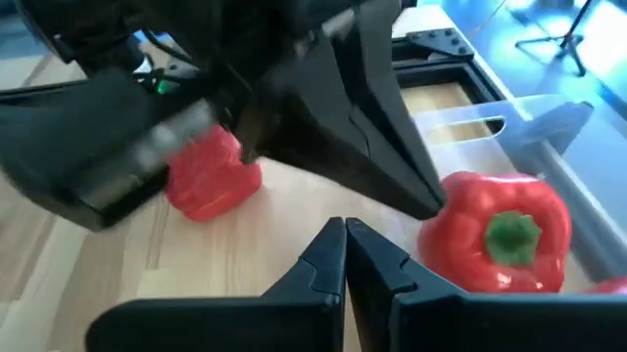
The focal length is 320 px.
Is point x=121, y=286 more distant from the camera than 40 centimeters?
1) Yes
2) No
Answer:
2
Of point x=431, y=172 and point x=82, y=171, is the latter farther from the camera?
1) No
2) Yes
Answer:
1
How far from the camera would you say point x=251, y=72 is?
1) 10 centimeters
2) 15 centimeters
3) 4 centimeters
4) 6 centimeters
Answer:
1
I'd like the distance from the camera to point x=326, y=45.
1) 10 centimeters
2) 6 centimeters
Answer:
1
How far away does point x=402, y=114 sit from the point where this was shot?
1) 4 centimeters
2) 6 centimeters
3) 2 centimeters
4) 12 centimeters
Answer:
4
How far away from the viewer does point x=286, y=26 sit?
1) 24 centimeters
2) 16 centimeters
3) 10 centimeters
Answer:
3
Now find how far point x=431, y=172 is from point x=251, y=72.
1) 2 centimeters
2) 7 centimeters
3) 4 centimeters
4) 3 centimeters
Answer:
2
